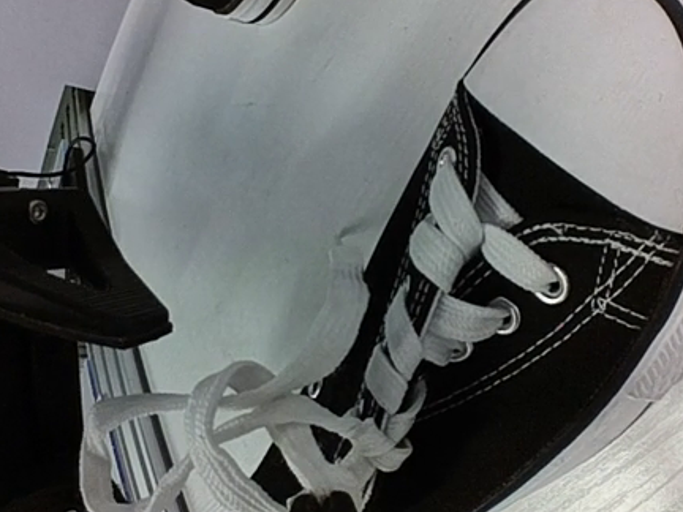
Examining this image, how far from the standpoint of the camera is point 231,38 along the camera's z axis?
0.317 metres

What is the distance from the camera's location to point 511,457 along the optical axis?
125 mm

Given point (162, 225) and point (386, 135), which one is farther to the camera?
point (162, 225)

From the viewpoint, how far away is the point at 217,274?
0.303 metres

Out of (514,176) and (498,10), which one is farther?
(498,10)

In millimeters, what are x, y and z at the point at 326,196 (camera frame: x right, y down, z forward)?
(-6, -25, 232)

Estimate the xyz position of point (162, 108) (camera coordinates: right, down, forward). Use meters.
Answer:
(-0.139, -0.114, 0.397)

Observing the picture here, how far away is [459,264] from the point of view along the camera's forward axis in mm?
121

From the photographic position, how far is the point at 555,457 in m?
0.119

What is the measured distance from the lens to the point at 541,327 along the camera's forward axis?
117 millimetres

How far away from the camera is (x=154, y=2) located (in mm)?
458

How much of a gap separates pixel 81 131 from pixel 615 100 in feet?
1.980

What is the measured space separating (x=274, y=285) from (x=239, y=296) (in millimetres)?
33

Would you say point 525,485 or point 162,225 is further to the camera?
point 162,225

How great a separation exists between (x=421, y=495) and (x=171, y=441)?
248 millimetres

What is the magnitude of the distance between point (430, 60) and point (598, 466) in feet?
0.486

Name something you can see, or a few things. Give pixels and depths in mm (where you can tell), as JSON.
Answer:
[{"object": "shoe", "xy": [574, 285], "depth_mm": 109}, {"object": "white lace", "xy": [337, 449]}]

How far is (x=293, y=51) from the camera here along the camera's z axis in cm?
26.2
